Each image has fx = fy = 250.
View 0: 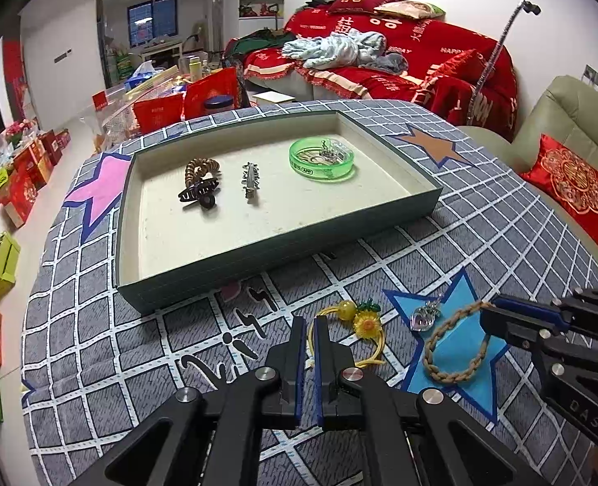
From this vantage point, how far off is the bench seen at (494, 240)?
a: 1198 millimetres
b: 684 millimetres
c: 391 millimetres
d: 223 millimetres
d
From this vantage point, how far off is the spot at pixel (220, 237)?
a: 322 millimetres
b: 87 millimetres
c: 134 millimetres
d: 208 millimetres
d
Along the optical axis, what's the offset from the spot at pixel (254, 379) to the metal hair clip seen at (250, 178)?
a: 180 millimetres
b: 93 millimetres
a
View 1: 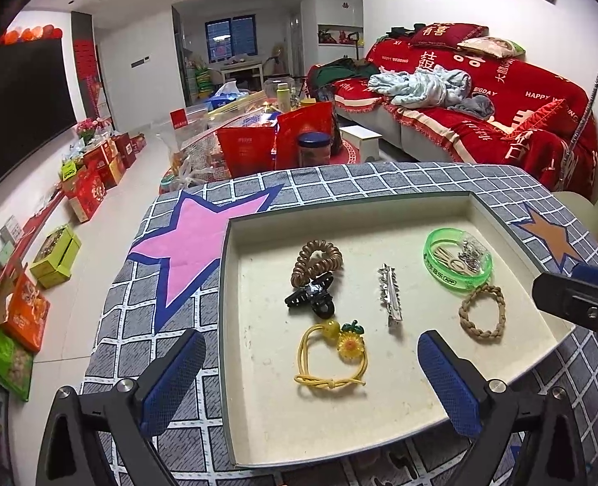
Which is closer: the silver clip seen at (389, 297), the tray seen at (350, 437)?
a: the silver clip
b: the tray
b
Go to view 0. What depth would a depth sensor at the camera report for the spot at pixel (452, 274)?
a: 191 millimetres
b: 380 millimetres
a
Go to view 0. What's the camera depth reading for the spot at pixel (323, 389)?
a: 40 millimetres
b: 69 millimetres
b
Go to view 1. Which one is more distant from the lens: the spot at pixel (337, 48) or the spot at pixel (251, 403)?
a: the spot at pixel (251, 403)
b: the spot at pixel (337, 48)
b
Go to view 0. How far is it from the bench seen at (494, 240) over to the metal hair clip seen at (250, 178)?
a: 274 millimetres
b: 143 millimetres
a
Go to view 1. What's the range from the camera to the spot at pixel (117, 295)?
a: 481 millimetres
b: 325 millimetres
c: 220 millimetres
c
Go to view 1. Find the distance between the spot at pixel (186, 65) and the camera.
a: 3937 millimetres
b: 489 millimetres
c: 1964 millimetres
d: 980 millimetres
a
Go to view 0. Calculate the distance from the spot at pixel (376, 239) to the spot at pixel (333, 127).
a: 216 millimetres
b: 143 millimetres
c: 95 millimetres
a
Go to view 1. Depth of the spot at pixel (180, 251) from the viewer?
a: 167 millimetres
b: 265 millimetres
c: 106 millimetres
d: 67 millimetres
b
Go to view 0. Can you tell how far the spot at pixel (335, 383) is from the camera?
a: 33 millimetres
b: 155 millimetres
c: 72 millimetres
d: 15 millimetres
c
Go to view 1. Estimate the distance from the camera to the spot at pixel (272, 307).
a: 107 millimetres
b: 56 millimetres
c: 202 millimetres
c
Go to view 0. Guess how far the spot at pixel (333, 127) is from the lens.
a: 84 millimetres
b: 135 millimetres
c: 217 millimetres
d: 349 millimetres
d
